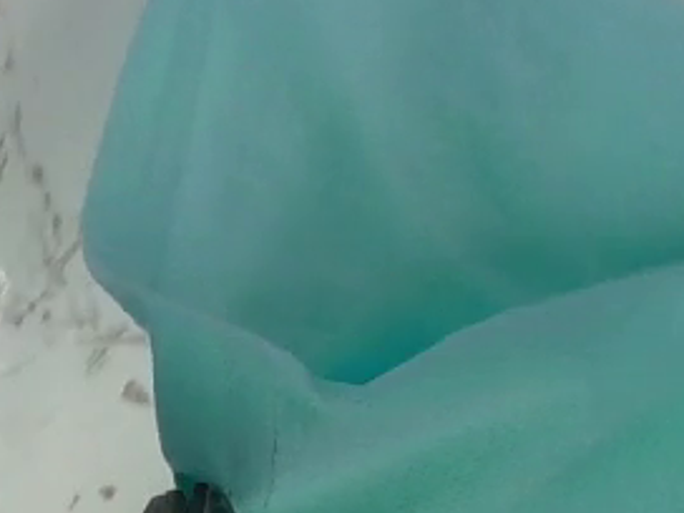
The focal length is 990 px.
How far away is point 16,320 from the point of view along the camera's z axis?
0.303 m

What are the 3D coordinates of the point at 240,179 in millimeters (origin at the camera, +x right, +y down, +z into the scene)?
(-30, -22, 288)

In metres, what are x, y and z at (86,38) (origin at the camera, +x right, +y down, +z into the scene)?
(-0.080, -0.067, 0.309)

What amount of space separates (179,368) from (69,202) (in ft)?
0.336

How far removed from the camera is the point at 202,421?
22.4 cm

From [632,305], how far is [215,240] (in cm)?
13.3

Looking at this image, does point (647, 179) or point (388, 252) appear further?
point (647, 179)

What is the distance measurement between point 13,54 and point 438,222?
141mm

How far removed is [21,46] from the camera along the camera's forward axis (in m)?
0.305

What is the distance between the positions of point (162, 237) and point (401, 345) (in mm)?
80

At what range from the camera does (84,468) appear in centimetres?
30.6

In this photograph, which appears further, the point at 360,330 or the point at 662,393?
the point at 662,393

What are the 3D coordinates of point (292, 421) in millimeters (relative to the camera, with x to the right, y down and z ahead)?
(-12, 41, 241)

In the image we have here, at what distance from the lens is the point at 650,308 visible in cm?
32.1

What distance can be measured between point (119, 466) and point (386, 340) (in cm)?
9.5

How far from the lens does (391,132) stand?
31.1 cm

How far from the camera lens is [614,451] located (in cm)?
32.5

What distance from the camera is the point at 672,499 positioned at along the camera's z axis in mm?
334

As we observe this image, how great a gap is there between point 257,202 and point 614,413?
0.433ft

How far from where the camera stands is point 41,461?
0.303m

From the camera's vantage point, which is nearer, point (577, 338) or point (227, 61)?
point (227, 61)
